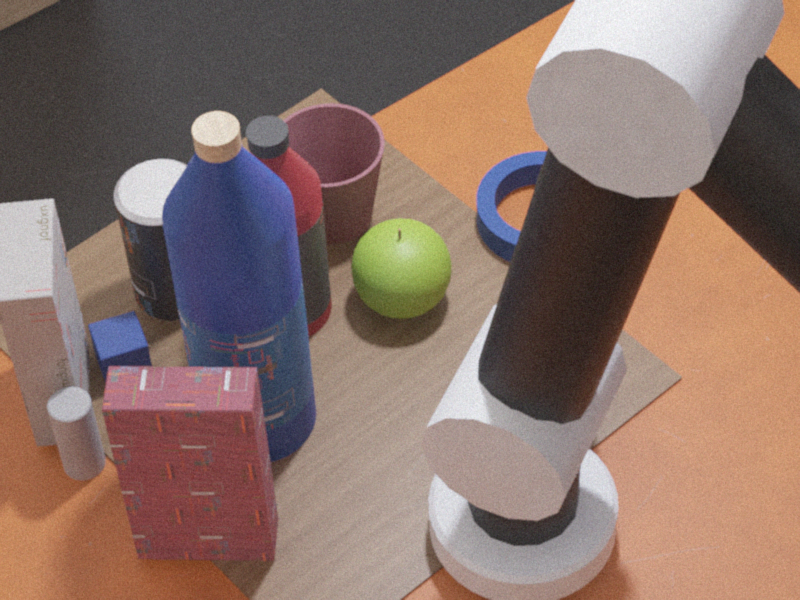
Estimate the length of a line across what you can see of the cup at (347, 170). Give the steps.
True span ≈ 10.4 cm
Edges: (322, 104), (368, 225)
Apparent span = √((368 − 322)² + (225 − 104)²) = 129 px
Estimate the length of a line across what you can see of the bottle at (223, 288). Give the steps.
True span ≈ 8.5 cm
Edges: (176, 294), (301, 280)
Apparent span = √((301 − 176)² + (294 − 280)²) = 126 px
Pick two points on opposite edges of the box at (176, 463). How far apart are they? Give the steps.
True span ≈ 10.5 cm
Edges: (115, 463), (270, 463)
Apparent span = 270 − 115 = 155 px
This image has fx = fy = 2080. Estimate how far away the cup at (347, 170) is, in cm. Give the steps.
Distance from the camera = focal length × true span / apparent span = 2080 × 10.4 / 129 = 167.7 cm
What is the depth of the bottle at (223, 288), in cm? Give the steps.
Distance from the camera = focal length × true span / apparent span = 2080 × 8.5 / 126 = 140.3 cm
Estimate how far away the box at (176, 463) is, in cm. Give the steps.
Distance from the camera = focal length × true span / apparent span = 2080 × 10.5 / 155 = 140.9 cm
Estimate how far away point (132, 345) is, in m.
1.565
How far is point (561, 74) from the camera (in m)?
1.051
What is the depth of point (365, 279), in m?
1.579
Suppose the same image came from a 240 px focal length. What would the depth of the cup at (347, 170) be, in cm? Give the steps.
Distance from the camera = focal length × true span / apparent span = 240 × 10.4 / 129 = 19.3 cm
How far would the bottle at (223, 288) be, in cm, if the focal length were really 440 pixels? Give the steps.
Distance from the camera = focal length × true span / apparent span = 440 × 8.5 / 126 = 29.7 cm
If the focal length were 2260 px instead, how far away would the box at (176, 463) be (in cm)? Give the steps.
Distance from the camera = focal length × true span / apparent span = 2260 × 10.5 / 155 = 153.1 cm
